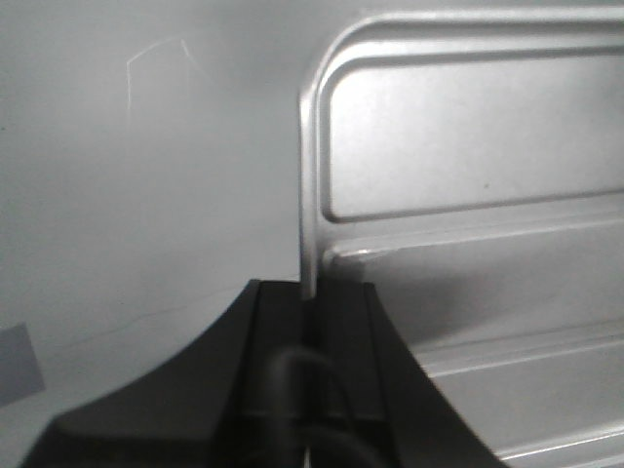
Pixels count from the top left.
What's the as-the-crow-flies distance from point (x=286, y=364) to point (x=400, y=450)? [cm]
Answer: 3 cm
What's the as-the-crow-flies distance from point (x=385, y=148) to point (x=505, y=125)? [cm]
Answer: 3 cm
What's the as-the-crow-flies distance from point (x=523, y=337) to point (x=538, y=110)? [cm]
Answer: 7 cm
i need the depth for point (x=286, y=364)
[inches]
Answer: 3 in
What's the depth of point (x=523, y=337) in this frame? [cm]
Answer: 15 cm
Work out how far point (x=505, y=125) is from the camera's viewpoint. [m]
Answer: 0.12 m
